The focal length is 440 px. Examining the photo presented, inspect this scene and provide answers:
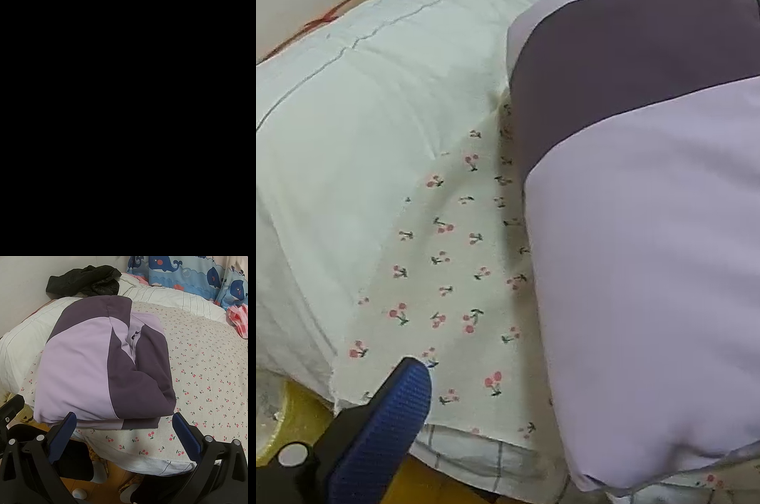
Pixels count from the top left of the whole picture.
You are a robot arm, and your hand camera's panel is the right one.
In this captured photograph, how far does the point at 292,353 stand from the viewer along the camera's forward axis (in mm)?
375

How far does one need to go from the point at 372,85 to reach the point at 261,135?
0.129 meters

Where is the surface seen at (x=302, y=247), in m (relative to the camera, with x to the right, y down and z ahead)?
(-0.172, -0.003, 0.335)

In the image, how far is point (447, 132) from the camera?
43.3 cm

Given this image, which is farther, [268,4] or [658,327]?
[268,4]

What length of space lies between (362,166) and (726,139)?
11.86 inches

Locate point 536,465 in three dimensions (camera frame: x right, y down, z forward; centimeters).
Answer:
(1.4, 15.7, 29.6)

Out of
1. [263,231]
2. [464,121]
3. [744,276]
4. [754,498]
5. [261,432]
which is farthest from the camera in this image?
[261,432]

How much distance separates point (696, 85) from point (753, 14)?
87 mm

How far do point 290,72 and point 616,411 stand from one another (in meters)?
0.441

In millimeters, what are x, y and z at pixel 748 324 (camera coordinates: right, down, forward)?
(95, 30, 154)

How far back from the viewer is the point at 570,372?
18.7cm

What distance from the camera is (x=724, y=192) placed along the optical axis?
17.7 centimetres

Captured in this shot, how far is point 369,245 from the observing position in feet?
1.180

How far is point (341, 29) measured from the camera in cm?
47.4

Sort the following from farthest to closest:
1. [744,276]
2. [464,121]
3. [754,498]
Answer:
[464,121] → [754,498] → [744,276]

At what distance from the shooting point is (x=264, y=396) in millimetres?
609

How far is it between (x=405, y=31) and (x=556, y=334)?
17.43 inches

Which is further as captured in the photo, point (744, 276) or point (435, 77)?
point (435, 77)

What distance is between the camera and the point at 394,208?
1.244ft

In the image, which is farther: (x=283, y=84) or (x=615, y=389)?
(x=283, y=84)

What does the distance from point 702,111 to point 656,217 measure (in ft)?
0.214

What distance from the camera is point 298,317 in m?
0.339
